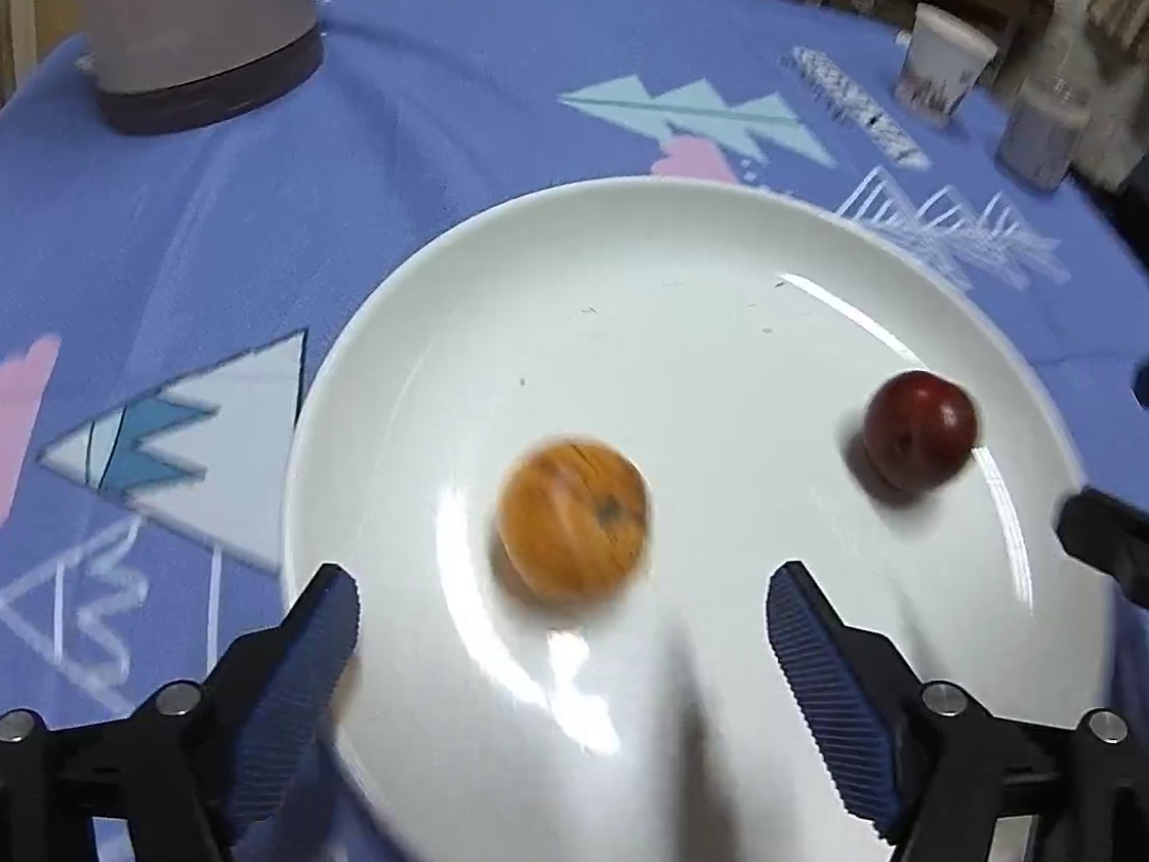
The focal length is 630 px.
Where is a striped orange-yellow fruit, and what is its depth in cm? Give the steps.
Pixel: (575, 504)
Edges: (572, 440), (572, 602)
Apparent span = 602 - 440 = 162 px
Real span ≈ 3.9 cm
Depth = focal length × real span / apparent span = 630 × 3.9 / 162 = 15.2 cm
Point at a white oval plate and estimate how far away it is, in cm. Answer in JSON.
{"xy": [615, 782], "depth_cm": 13.4}
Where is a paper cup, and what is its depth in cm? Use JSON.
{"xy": [946, 60], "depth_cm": 37.1}
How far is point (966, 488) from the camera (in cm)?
19.8
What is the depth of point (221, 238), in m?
0.238
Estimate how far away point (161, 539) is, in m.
0.160
